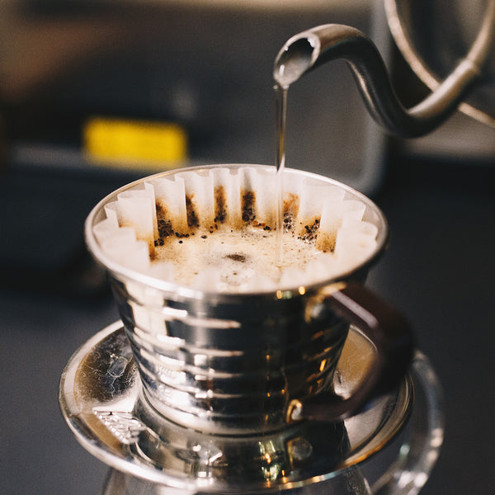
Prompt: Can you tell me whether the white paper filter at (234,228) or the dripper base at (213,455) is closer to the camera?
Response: The dripper base

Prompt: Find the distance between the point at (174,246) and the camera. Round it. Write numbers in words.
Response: Thirteen inches

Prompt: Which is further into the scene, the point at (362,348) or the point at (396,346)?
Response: The point at (362,348)

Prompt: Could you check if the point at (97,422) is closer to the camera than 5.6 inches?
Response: Nope

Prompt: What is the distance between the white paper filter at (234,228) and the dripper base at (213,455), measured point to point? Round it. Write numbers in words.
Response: Four inches

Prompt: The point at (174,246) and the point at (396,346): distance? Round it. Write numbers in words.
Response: Five inches

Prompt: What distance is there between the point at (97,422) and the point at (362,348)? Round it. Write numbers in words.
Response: Four inches

